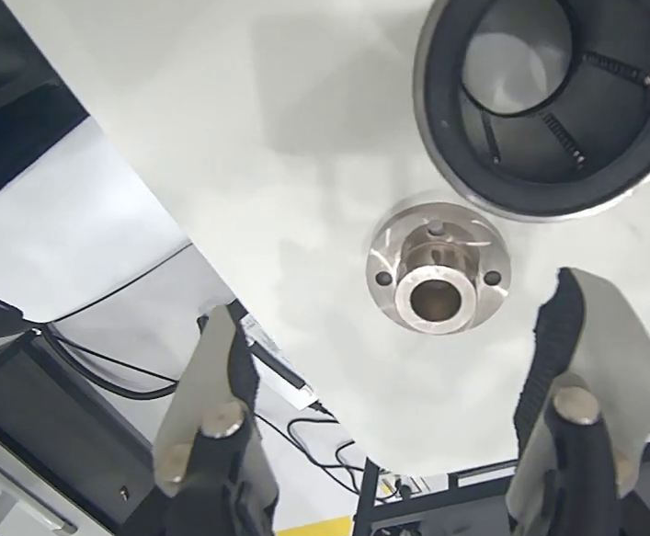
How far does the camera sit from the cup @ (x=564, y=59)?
Around 12.6 centimetres.

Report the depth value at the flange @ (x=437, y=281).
Around 15.6 centimetres.

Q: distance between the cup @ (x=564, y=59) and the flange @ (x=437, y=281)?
Around 8.3 centimetres.

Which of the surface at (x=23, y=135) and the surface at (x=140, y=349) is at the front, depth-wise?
The surface at (x=23, y=135).

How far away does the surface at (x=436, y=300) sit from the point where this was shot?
Around 15.9 centimetres.

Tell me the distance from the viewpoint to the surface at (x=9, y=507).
Around 144.2 centimetres.

